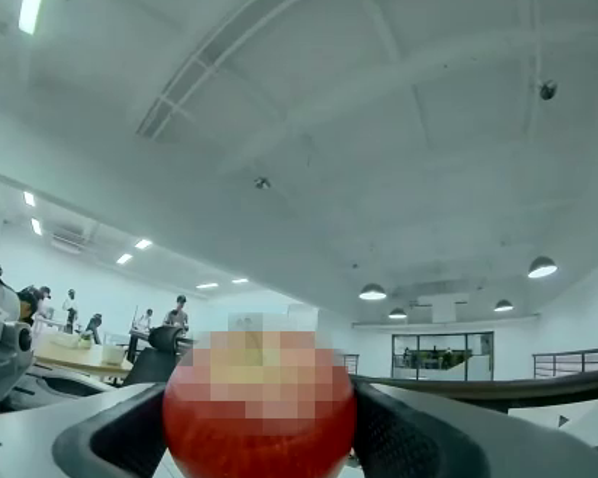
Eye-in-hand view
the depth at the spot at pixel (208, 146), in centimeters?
roughly 264.1 centimeters

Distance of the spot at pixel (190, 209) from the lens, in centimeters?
roughly 268.8 centimeters

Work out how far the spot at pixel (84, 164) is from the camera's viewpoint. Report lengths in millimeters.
roughly 1702 millimeters

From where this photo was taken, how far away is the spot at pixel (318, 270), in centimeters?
roughly 475.9 centimeters

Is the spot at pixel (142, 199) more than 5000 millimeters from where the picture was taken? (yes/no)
no

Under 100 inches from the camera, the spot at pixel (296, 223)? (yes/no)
no

